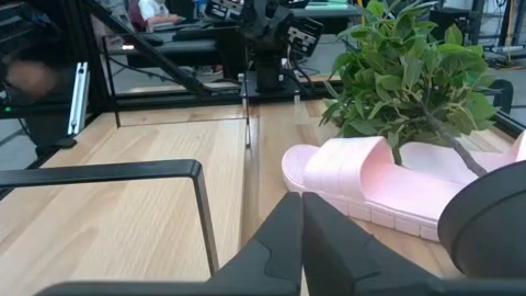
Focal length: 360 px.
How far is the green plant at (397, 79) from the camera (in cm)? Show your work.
Physical span ≈ 18.7 cm
Endpoints: (332, 69), (482, 93)
Apparent span = √((482 − 332)² + (93 − 69)²) = 152 px
Distance from the camera = focal length × physical span / apparent span = 360 × 18.7 / 152 = 44.3 cm
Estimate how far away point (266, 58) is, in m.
0.74
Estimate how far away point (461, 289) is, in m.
0.04
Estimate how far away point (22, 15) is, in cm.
70.1
